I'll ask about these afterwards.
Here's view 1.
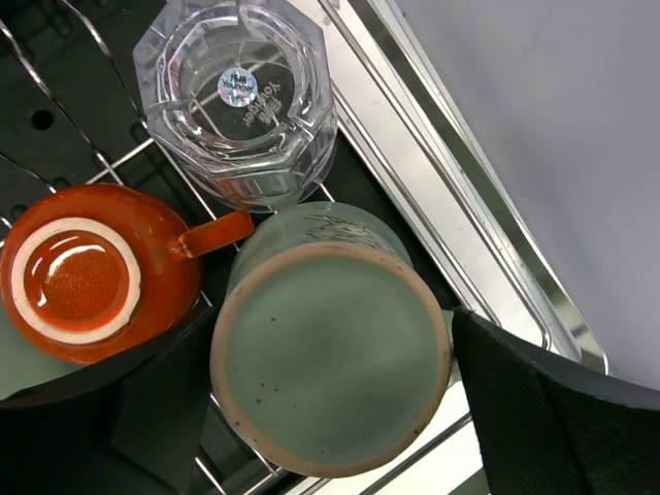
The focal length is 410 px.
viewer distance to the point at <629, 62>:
0.193 metres
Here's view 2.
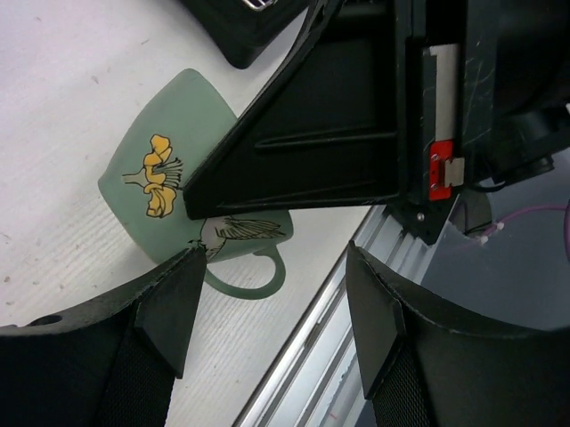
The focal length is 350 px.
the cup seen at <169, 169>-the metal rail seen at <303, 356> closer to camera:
the cup
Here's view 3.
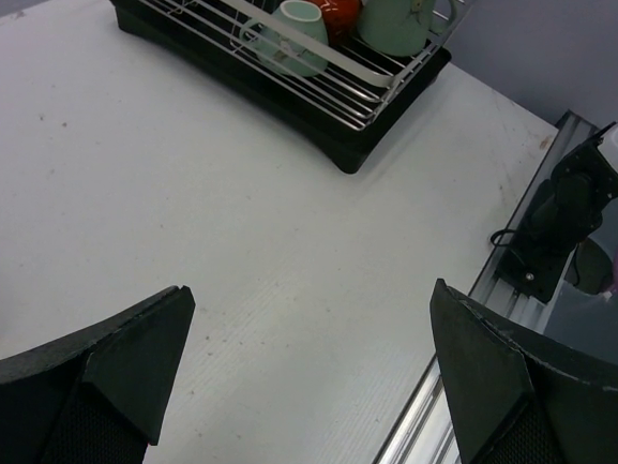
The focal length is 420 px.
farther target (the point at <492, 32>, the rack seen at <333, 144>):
the point at <492, 32>
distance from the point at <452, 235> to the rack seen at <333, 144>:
0.186 metres
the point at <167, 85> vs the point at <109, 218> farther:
the point at <167, 85>
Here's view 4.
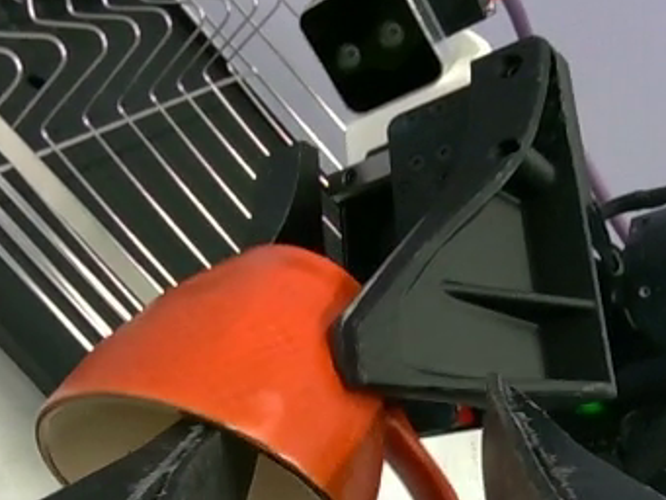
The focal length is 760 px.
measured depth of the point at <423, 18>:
0.252 metres
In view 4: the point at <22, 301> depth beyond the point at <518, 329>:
0.214 metres
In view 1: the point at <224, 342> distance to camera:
0.120 metres
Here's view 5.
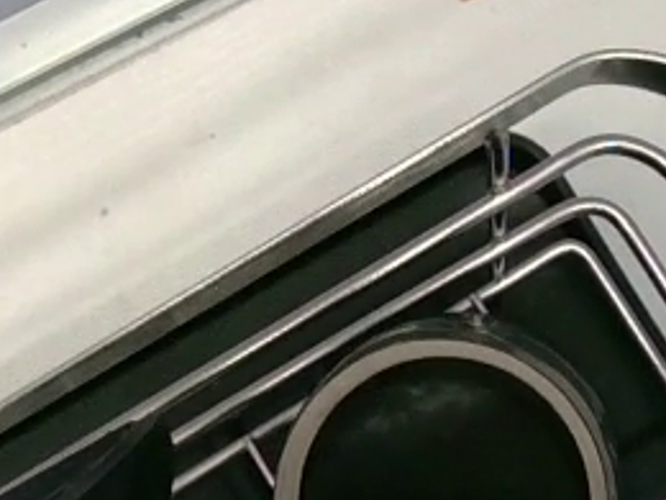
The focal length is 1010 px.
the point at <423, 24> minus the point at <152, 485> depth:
0.160 metres
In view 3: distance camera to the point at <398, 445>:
0.369 metres
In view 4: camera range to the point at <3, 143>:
0.330 metres
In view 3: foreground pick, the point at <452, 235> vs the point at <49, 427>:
the point at <49, 427>
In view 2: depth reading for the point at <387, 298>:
0.097 metres
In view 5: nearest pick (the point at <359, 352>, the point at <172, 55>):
the point at <359, 352>
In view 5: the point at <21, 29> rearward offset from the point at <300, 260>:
0.058 metres
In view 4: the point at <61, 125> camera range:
0.483 metres
